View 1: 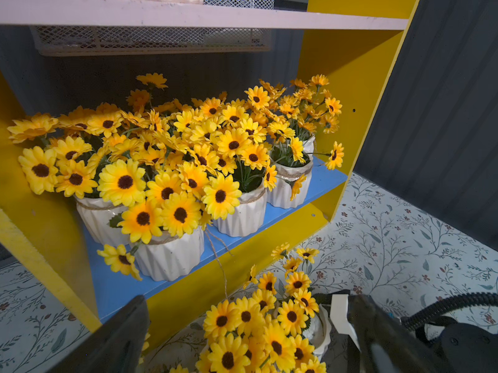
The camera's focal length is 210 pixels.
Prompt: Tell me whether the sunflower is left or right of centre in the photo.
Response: left

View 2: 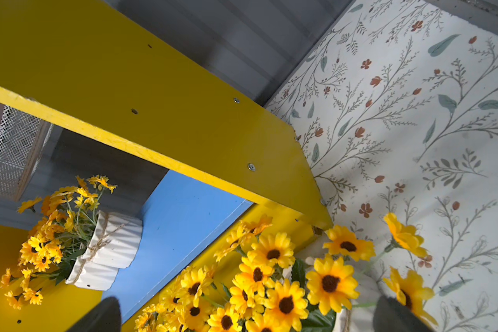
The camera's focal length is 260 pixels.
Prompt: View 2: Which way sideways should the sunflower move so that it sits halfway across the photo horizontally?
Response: left

